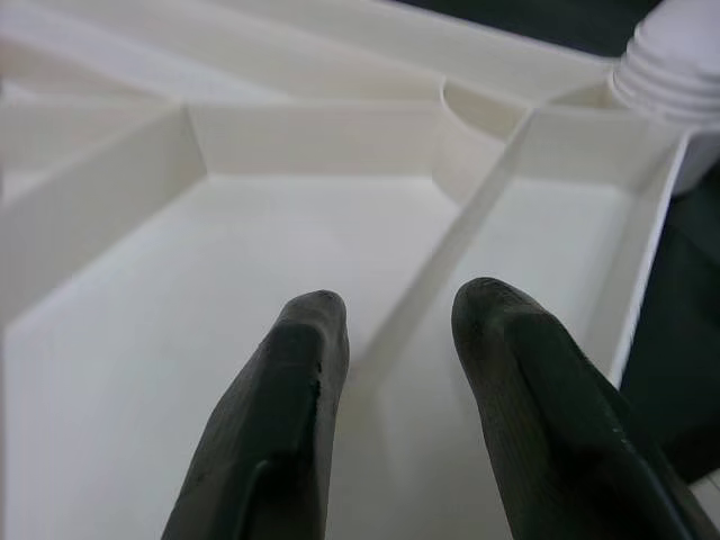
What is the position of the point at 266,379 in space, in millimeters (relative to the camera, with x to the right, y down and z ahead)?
(-13, 15, 64)

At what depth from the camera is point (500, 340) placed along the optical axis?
72 mm

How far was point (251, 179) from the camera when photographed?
0.189m

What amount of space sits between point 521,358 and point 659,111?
0.138m

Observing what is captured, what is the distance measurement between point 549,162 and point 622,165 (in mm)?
26

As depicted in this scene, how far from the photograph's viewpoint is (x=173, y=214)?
176 millimetres

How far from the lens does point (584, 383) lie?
0.062 m

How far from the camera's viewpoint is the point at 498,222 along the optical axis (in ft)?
0.550

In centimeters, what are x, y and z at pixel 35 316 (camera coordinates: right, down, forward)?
(-10.0, 1.4, 13.9)

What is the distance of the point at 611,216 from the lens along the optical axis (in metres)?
0.169

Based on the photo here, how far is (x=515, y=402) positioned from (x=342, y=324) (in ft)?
0.120

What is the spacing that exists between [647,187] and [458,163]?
0.069 m

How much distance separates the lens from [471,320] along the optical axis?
87 millimetres

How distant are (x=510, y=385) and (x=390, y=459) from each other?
0.027 meters

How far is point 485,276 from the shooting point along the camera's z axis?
0.484 feet

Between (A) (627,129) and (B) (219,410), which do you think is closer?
(B) (219,410)

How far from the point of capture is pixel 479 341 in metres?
0.082

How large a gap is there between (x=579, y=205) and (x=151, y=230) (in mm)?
162

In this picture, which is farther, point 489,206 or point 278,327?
point 489,206

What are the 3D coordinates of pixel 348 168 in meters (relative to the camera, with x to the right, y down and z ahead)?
(-0.006, -0.041, 0.184)

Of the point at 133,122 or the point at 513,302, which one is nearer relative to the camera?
the point at 513,302
